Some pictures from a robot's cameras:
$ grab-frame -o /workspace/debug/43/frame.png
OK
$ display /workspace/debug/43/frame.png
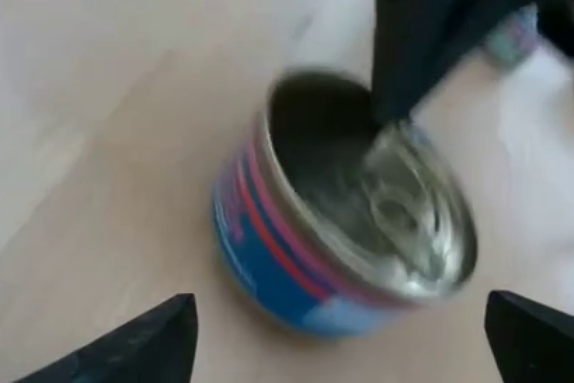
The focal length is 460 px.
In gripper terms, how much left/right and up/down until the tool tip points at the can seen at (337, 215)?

Right 3 millimeters, up 16 millimeters

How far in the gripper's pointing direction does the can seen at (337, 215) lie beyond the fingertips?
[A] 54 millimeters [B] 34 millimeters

B

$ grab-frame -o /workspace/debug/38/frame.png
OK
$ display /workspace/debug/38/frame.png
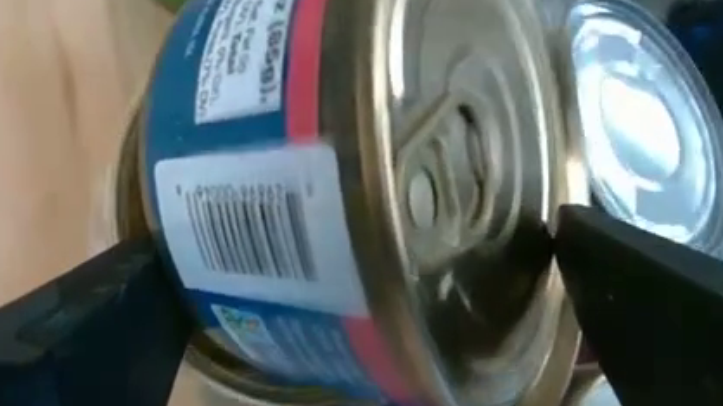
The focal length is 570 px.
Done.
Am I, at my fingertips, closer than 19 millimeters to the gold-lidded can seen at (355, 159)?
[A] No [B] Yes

A

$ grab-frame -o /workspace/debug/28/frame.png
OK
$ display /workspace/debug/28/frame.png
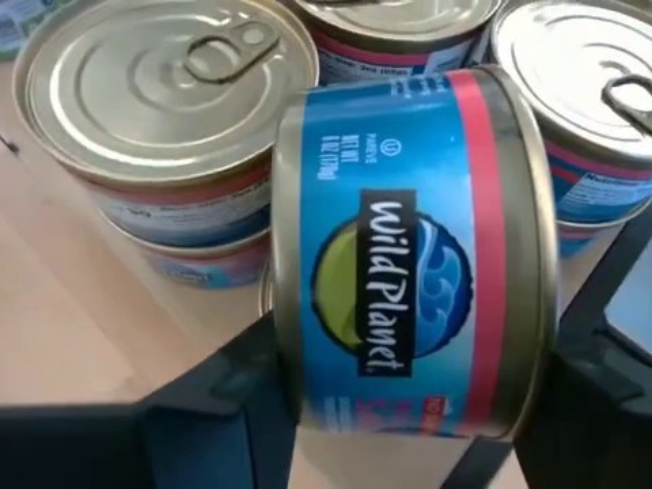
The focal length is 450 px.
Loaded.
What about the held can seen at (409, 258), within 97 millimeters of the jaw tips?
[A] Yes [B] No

A

